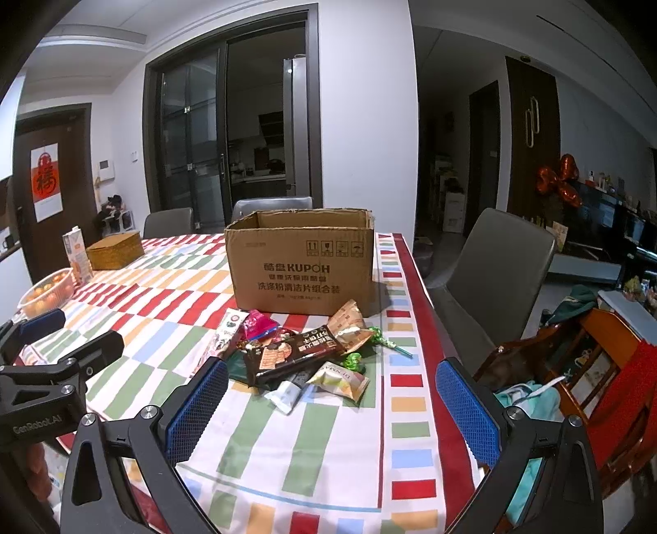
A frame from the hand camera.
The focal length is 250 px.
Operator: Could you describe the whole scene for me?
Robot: A table with a colourful striped and checked cloth stands in a home, with a brown cardboard box, a pile of wrapped snacks and a bowl of round orange items on it. Grey chairs and a wooden chair surround it, and black gripper parts with blue pads reach in from the lower edges. Behind it are a dark-framed sliding glass door, a door with a red and white hanging, and shiny red balloons.
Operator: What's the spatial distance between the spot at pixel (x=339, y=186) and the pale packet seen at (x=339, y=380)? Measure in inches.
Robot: approx. 56.3 inches
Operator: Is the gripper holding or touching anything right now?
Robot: No, the gripper jaws look open and empty.
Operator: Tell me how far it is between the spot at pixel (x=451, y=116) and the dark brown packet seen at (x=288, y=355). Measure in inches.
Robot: approx. 166.9 inches
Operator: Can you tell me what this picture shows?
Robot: A dining table in a home with a striped cloth, a cardboard box and a pile of snack packets on it, seen between black gripper arms.
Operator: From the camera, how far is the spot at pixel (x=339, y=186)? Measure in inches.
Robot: approx. 59.3 inches
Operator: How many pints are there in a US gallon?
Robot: Eight pints
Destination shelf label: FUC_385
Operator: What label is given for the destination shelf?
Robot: FUC_385
